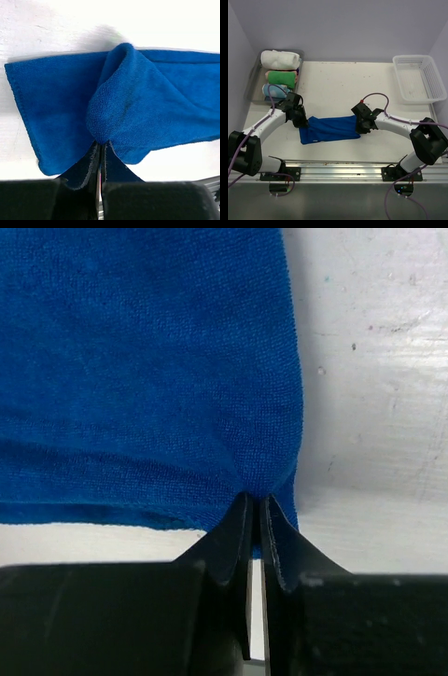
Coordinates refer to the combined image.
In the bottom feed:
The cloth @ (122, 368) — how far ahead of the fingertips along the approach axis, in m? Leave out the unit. 0.031
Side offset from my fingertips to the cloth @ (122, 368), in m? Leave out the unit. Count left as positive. +0.050
